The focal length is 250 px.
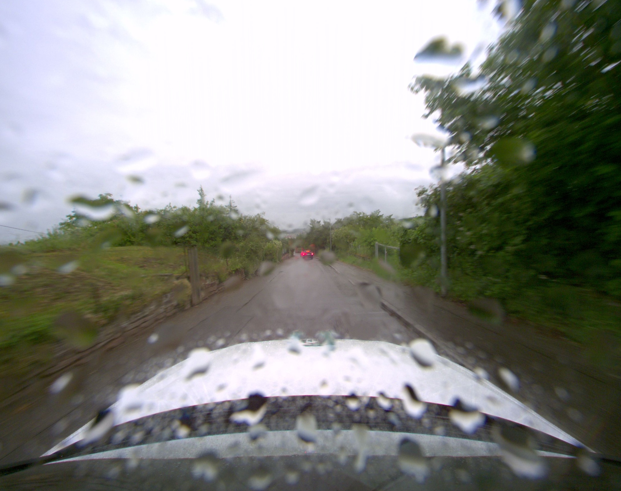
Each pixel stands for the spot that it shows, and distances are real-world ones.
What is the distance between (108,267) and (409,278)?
9623mm

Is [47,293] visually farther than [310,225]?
No

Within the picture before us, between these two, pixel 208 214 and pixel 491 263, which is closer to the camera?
pixel 491 263

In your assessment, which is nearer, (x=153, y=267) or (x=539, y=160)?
(x=539, y=160)

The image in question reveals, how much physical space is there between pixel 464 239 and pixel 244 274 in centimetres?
980

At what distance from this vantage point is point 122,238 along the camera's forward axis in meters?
15.4

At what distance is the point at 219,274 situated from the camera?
888 cm

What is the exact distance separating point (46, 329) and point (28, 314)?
1248 millimetres

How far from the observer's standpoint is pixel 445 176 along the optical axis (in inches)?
249

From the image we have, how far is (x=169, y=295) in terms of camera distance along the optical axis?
5.64m

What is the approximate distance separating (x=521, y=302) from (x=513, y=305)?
0.17m

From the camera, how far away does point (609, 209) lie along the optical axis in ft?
10.5

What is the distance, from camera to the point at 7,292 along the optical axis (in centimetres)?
392

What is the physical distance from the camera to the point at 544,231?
4376 mm

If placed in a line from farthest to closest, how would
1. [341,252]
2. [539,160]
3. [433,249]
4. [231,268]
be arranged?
1. [341,252]
2. [231,268]
3. [433,249]
4. [539,160]

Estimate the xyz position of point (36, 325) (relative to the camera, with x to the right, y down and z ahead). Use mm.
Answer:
(-3181, 912, 2829)

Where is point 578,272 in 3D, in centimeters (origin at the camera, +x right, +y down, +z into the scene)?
(456, 46, 422)

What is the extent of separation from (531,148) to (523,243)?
7.67 feet

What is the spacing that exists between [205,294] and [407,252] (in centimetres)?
810

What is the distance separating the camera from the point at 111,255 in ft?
29.8

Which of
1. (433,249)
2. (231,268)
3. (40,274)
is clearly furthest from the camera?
(231,268)

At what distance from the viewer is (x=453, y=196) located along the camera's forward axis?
6.43 meters

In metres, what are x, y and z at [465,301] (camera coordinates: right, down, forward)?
(3.64, 1.31, 5.80)
